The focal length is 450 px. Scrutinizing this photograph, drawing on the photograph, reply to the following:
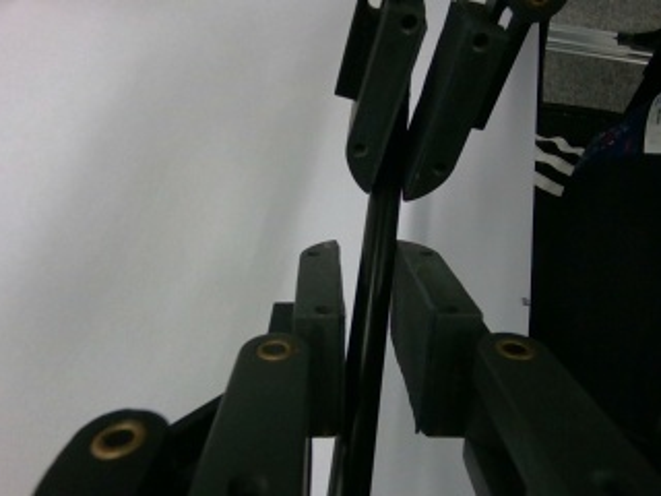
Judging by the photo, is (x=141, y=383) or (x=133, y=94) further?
(x=133, y=94)

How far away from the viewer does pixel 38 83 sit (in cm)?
21.2

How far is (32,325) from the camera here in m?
0.17

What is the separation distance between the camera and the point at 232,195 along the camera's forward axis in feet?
0.63

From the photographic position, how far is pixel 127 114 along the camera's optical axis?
0.677 feet

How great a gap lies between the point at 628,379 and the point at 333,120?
0.17 m

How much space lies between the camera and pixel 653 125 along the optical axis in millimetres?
240

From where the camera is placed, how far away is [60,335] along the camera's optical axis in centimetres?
16.4

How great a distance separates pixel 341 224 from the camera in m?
0.19

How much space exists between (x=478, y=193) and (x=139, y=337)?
150 mm

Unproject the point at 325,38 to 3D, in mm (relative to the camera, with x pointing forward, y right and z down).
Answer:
(231, -3, -109)

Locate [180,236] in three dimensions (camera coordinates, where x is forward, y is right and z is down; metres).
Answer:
(0.182, -0.061, -0.005)

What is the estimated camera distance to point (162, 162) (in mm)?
196

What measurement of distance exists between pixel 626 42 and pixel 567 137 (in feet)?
4.17

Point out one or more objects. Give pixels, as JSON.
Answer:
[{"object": "thin black rod", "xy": [383, 222]}]

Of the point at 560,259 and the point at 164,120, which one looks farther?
the point at 560,259

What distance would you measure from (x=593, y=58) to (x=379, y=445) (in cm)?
142.8

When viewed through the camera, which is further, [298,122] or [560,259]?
[560,259]
